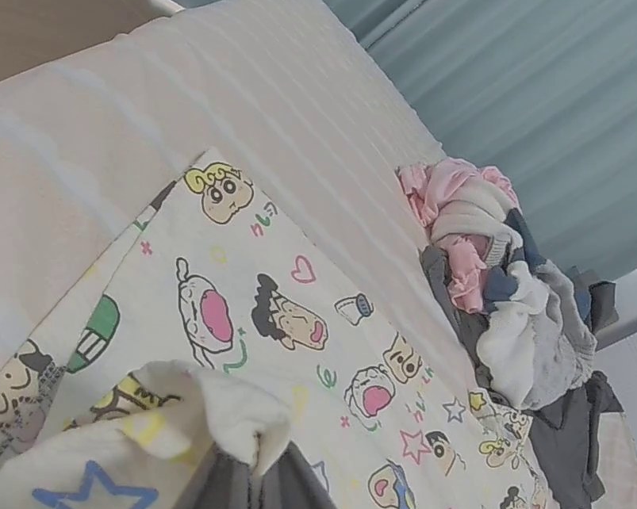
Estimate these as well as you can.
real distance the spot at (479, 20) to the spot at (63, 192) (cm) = 146.3
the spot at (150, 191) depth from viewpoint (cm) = 21.6
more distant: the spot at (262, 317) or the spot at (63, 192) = spot at (262, 317)
